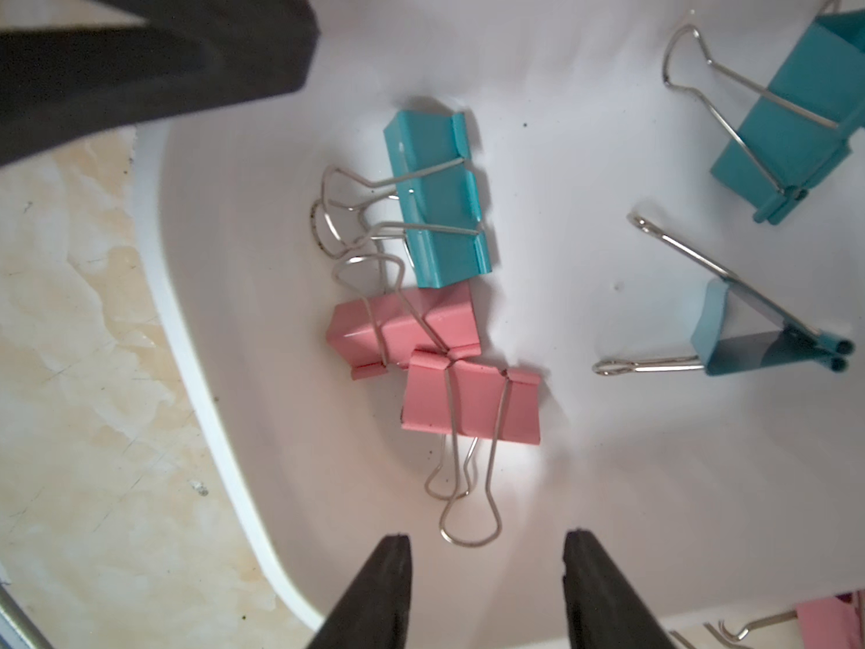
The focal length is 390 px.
Copying the photo's arrangement of the teal binder clip at (840,85) and the pink clip at (476,381) onto a shelf, which side would the pink clip at (476,381) occupy, left or right?
(a) left
(b) right
a
In a mirrored copy of the camera image, which side of the pink clip at (476,381) would the teal binder clip at (840,85) appear on: right or left?
(a) right
(b) left
b
Suppose the gripper picks items starting from the bottom of the frame and working up. Which of the pink clip at (476,381) or the teal binder clip at (840,85) does it pick first?
(a) the pink clip
(b) the teal binder clip
a
